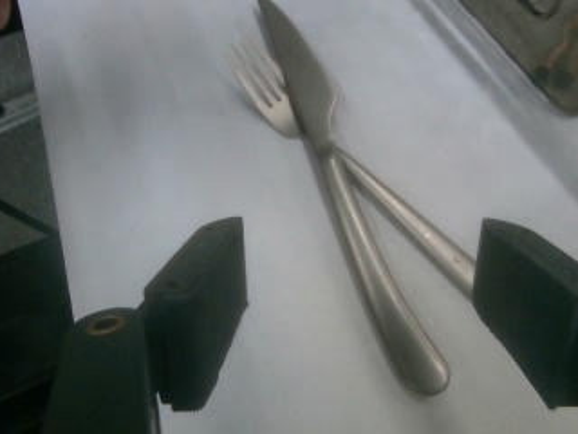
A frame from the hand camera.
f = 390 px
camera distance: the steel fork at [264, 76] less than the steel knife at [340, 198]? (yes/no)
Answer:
no
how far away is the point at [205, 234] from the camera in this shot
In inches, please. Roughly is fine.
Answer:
4 inches
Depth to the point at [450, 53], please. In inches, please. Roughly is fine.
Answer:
8 inches
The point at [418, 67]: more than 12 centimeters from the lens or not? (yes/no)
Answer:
yes
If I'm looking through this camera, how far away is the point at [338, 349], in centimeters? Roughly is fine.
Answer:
16 centimeters
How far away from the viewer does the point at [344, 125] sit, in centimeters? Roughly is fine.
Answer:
20 centimeters
